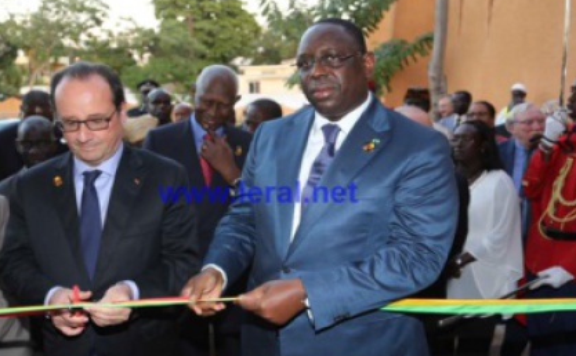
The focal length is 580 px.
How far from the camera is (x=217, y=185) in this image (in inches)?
154

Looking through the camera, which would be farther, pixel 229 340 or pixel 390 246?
pixel 229 340

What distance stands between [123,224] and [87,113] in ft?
1.58

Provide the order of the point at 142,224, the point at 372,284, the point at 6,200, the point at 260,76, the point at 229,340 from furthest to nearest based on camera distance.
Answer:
the point at 260,76
the point at 229,340
the point at 6,200
the point at 142,224
the point at 372,284

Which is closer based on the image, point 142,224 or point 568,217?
point 142,224

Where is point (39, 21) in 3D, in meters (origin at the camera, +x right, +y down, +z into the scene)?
(-13.86, -8.74, 31.76)

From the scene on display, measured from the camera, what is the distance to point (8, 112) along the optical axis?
113 feet

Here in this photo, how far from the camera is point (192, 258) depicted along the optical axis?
2592 millimetres

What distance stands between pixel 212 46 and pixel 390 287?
40687 millimetres

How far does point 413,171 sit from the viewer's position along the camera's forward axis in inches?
82.3

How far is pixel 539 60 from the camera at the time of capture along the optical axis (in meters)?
11.3

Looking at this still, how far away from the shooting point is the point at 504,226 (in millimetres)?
3829

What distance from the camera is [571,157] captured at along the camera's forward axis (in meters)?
3.74

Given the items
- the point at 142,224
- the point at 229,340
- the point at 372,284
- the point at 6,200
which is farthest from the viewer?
the point at 229,340

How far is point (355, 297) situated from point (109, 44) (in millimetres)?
36807

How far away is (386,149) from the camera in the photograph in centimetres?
214

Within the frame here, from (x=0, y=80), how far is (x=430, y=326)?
32.0 metres

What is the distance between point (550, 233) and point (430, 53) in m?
12.5

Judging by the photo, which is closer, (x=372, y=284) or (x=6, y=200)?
(x=372, y=284)

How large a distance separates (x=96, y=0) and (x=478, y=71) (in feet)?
93.1

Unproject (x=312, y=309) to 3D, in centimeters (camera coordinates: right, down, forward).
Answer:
(9, 46, 200)

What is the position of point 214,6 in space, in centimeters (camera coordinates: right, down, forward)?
(-520, -1217, 4103)

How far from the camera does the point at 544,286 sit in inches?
148
